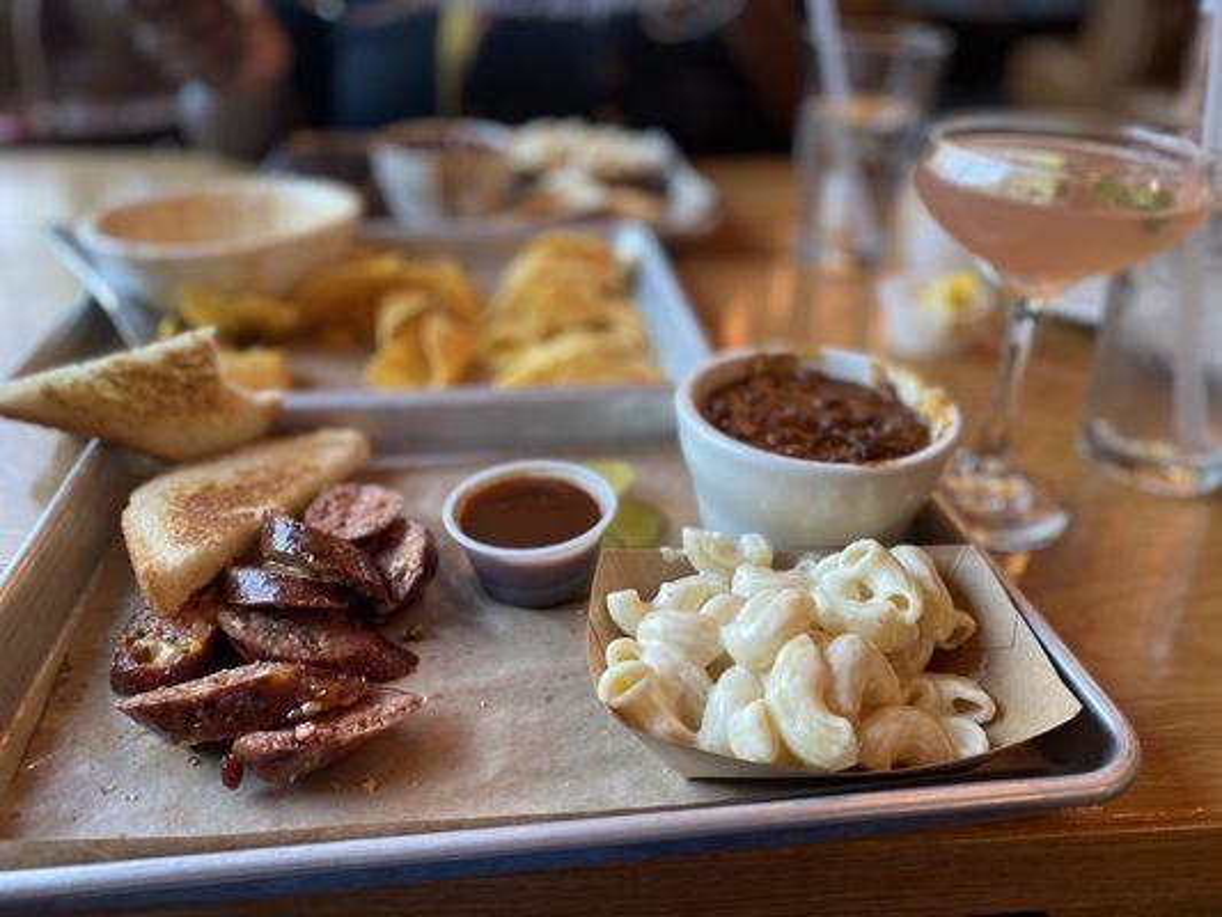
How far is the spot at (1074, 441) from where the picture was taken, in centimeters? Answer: 59.7
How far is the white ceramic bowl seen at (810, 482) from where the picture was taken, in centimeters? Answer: 45.1
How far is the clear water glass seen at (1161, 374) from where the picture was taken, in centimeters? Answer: 56.6
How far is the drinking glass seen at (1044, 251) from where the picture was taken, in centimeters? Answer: 49.2
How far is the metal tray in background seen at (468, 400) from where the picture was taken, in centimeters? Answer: 56.4
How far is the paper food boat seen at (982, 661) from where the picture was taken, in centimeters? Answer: 42.7
